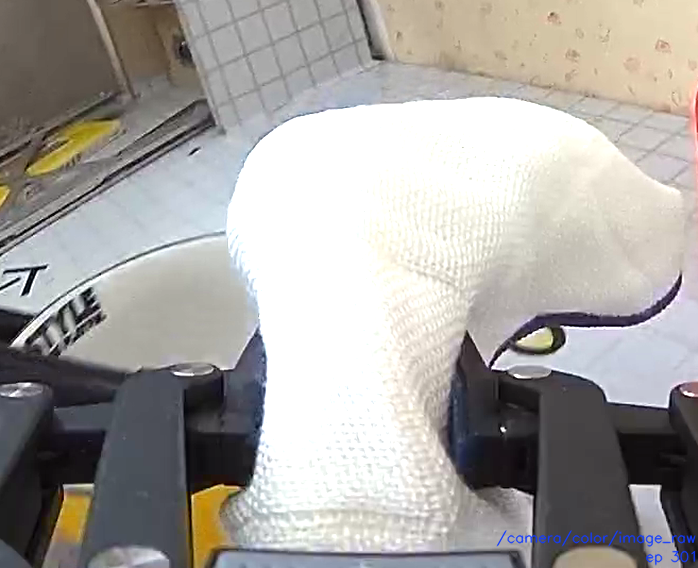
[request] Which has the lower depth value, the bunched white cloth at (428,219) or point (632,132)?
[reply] the bunched white cloth at (428,219)
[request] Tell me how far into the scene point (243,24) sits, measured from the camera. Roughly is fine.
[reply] 53cm
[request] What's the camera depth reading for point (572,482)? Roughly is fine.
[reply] 7cm
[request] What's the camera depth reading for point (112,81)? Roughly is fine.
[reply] 73cm
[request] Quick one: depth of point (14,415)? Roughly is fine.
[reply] 8cm
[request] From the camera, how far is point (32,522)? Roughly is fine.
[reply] 8cm
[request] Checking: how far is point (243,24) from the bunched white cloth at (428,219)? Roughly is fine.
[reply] 44cm
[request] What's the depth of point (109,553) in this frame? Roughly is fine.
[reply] 6cm
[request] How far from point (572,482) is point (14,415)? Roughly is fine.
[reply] 6cm
